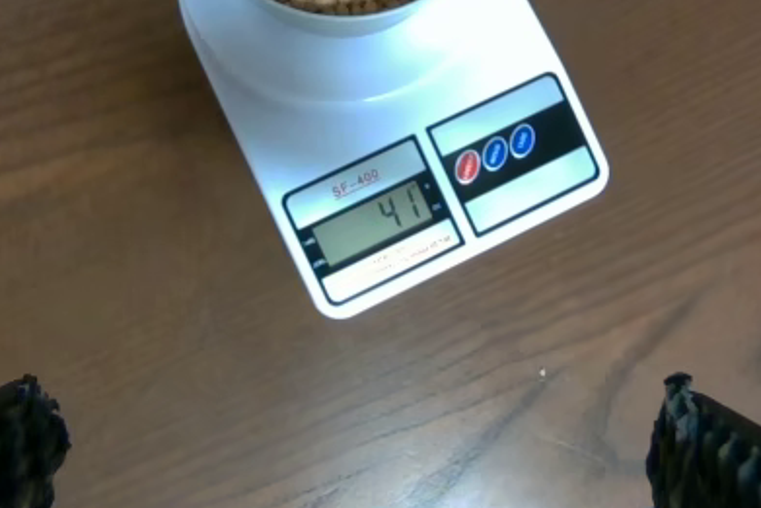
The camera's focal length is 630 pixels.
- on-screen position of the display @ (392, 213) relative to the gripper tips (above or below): above
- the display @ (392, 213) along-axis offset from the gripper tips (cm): 18.5
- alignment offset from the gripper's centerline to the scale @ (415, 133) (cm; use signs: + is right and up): [2.5, -2.6]
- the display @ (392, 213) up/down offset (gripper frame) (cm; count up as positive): -5.8
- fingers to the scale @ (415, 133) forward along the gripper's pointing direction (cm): 20.3
